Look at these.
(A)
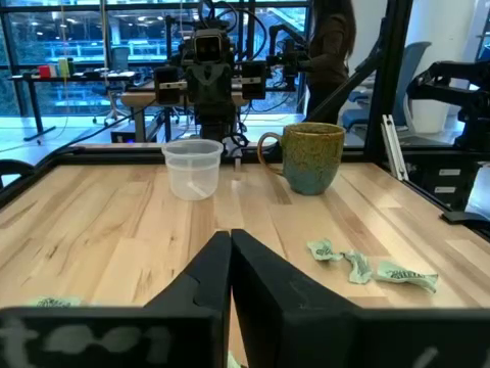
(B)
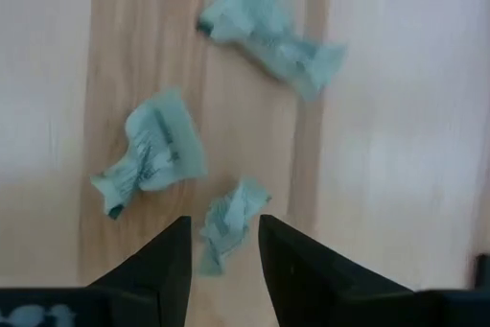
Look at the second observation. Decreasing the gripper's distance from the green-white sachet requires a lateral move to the left.
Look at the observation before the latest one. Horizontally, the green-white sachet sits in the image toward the right.
